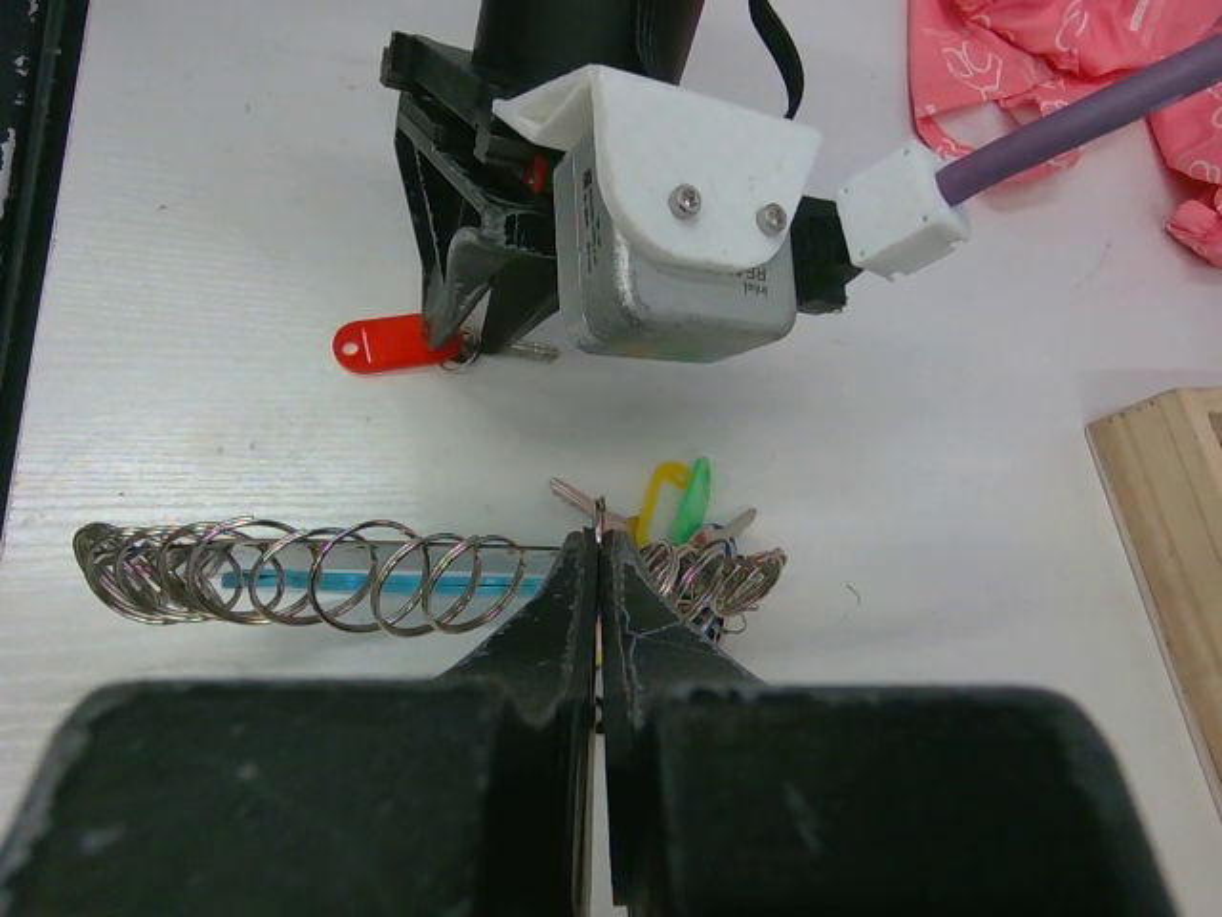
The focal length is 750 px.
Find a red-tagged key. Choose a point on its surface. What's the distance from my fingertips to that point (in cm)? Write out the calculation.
Where the fingertips would meet: pixel (601, 545), depth ≈ 14.9 cm
Red-tagged key: pixel (371, 344), depth ≈ 28.1 cm
Forward = object depth - fingertip depth = 28.1 - 14.9 = 13.2 cm
Right of the fingertips ≈ -8.8 cm
Down from the fingertips ≈ -6.1 cm
Straight-line distance = √(forward² + right² + down²) = √(13.2² + (-8.8)² + (-6.1)²) = 17.0 cm
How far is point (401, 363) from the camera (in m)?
0.284
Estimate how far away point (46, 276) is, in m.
0.256
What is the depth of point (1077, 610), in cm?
35.5
